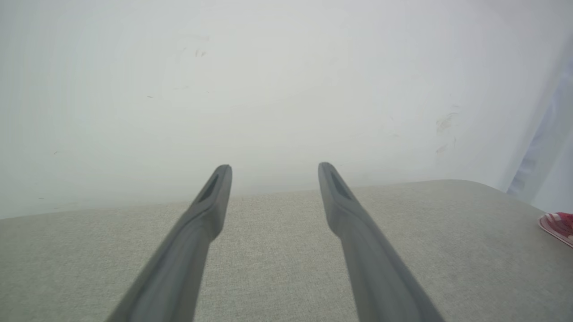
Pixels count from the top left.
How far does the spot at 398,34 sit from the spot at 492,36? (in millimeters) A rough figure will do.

Looks like 343 millimeters.

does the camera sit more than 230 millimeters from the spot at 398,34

Yep

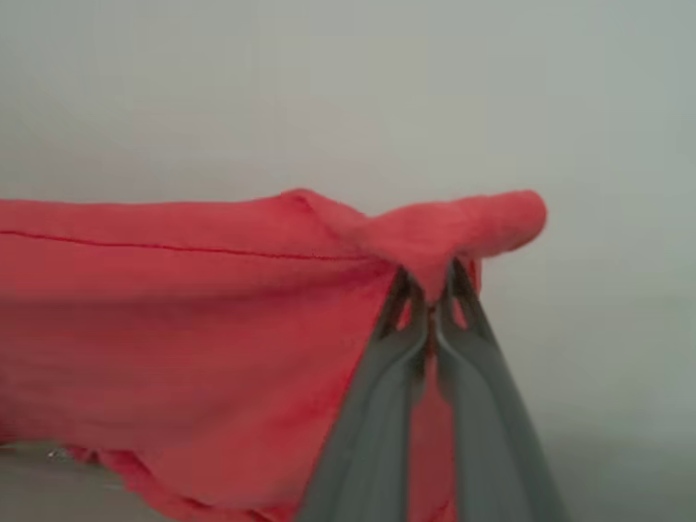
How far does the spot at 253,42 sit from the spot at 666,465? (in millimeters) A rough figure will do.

Looks like 461 millimeters.

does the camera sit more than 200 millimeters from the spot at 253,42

Yep

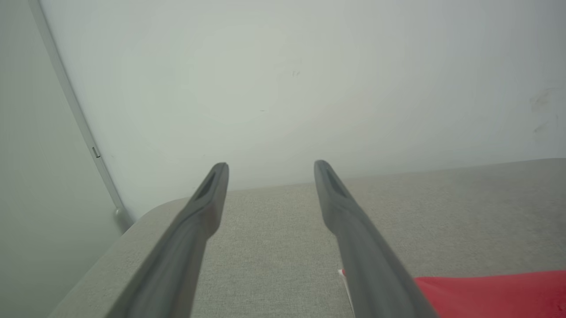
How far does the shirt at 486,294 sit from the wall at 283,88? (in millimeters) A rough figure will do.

Looks like 564 millimeters.

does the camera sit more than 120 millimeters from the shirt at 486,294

Yep

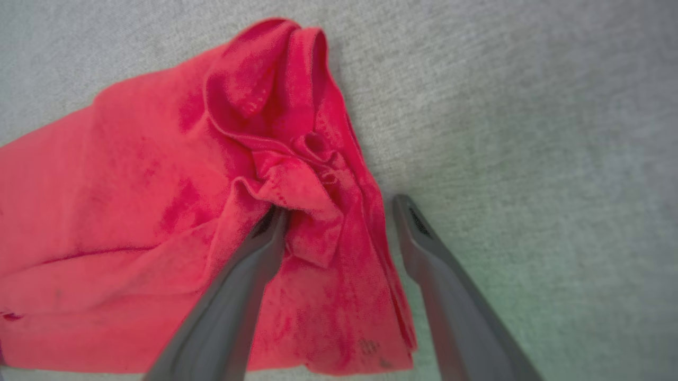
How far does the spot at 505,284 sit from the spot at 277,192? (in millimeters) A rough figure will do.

Looks like 82 millimeters.

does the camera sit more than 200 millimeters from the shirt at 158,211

Nope

